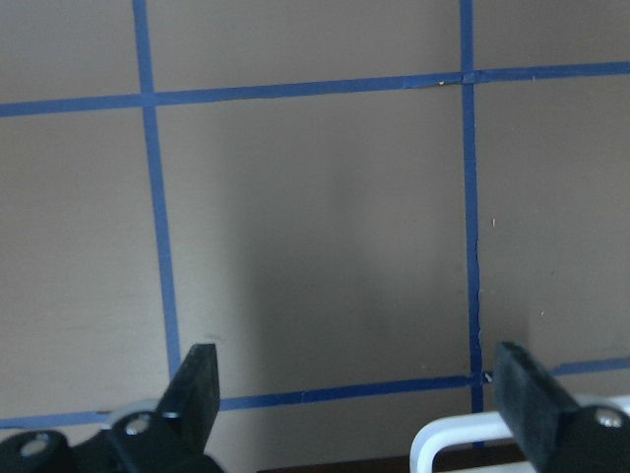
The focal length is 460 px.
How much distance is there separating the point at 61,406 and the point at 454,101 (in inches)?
15.15

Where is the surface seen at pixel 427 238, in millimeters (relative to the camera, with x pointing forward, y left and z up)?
(361, -82, -3)

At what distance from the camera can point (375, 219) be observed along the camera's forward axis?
357mm

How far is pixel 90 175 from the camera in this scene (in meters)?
0.343

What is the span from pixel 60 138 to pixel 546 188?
0.373 metres

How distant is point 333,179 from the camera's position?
353 millimetres

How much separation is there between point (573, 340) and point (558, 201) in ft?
0.375

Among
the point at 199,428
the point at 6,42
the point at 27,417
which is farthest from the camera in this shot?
the point at 27,417

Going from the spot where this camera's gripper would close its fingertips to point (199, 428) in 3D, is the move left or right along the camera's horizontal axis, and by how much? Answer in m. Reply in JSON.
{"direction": "left", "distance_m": 0.045}

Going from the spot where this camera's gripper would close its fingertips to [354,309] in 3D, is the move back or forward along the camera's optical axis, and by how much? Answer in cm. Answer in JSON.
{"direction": "forward", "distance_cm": 20.4}

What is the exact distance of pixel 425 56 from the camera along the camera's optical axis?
34.8 centimetres

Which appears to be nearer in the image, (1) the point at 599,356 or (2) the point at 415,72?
(2) the point at 415,72

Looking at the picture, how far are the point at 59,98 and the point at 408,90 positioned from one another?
10.18 inches

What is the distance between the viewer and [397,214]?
35.8 centimetres

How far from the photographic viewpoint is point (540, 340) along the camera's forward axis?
373 millimetres

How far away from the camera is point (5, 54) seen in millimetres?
332

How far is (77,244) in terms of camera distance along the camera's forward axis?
347 mm

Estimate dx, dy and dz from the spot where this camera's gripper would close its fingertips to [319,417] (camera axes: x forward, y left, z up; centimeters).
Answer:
(21.0, 1.4, -10.7)

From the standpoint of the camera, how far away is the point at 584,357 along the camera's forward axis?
1.235 ft

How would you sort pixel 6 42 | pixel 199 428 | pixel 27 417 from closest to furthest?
pixel 199 428
pixel 6 42
pixel 27 417

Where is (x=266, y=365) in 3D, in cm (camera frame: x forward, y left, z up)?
(36.3, 4.5, -10.2)

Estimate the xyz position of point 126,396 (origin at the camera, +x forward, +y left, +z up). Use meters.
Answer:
(0.359, 0.153, -0.126)

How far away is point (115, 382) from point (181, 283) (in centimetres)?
9.4

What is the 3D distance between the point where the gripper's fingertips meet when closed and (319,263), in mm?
200

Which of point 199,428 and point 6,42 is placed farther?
point 6,42

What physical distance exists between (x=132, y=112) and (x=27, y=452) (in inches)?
11.67
